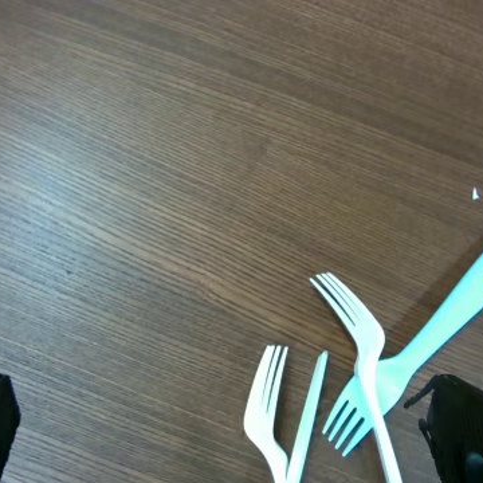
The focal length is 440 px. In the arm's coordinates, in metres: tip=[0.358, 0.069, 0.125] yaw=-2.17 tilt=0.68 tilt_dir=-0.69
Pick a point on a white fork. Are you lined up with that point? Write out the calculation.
White fork: at (260, 408)
Where the gripper would land if it went straight down: (204, 363)
Offset right in the picture ≈ 0.030 m
Offset up in the picture ≈ -0.022 m
Picture right, in the arm's axes = (cos(yaw), sin(yaw)) = (cos(-2.17), sin(-2.17)) = (-0.564, -0.826)
Picture up, in the arm's axes = (-sin(yaw), cos(yaw)) = (0.826, -0.564)
Move = offset right × picture right + offset up × picture up = 0.030 × (-0.564, -0.826) + (-0.022) × (0.826, -0.564) = (-0.035, -0.012) m
New position = tip + move = (0.358, 0.069) + (-0.035, -0.012) = (0.323, 0.057) m
Length of the move = √((-0.035)² + (-0.012)²) = 0.037 m
Lined up (within 0.02 m)? 0.037 ≥ 0.02, so no
